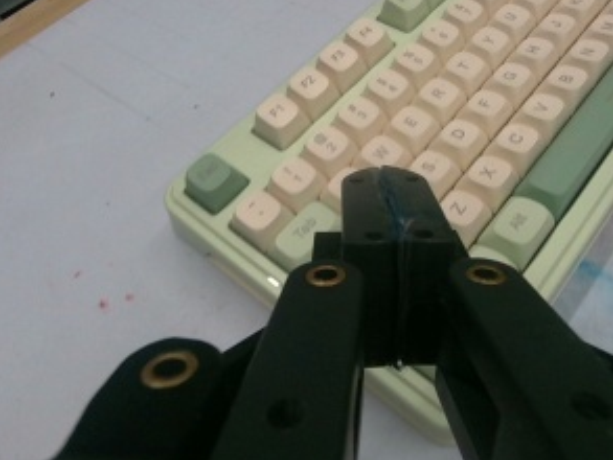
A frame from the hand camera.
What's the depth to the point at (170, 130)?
257mm
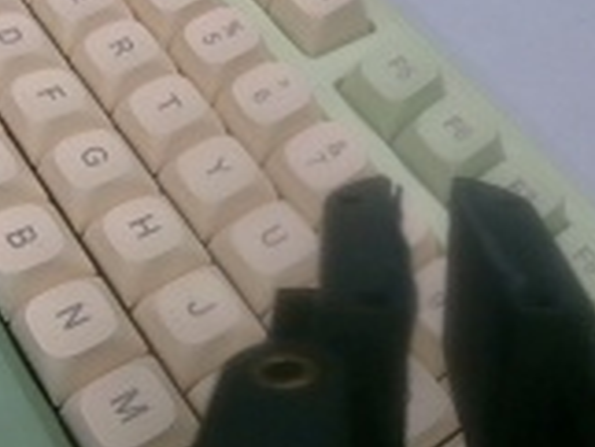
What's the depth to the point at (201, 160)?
159mm
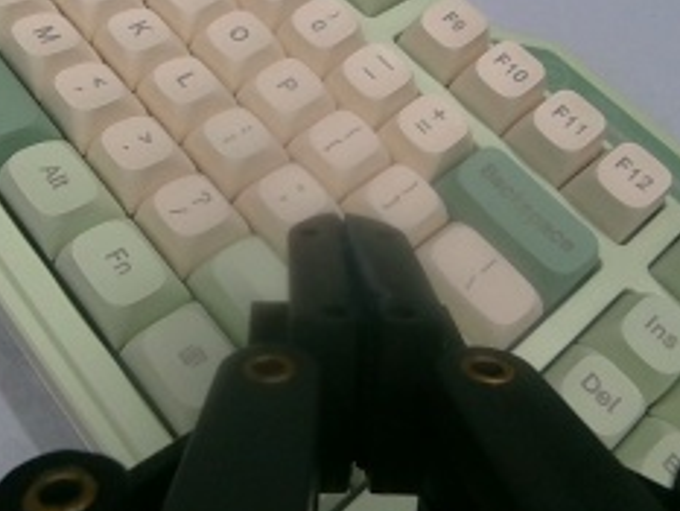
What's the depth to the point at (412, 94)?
153mm
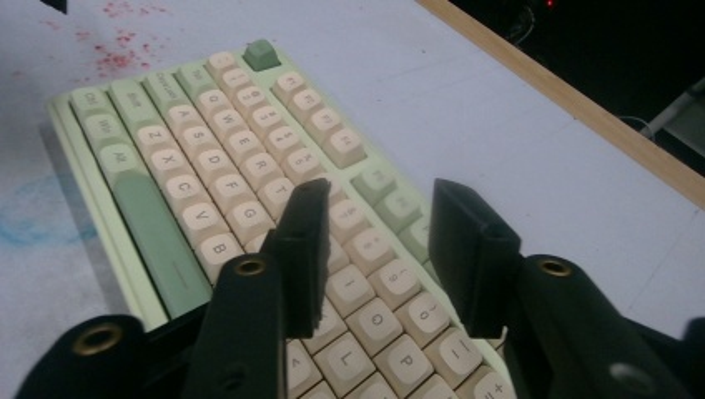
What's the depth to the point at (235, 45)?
296mm
